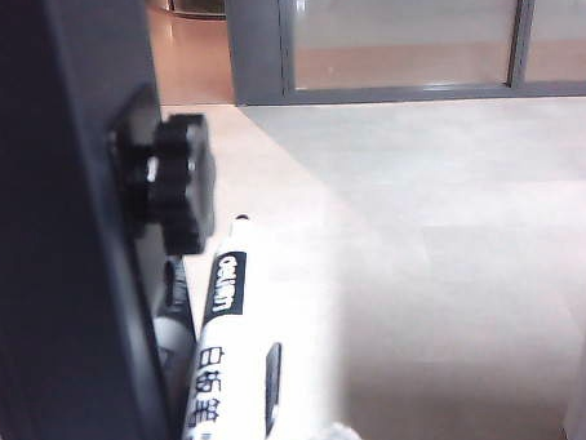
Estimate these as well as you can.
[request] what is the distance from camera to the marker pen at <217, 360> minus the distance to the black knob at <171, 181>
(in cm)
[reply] ~2.2 centimetres.
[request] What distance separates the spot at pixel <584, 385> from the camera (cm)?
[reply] ~104.8 centimetres.
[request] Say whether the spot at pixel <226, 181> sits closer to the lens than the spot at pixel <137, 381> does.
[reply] No.
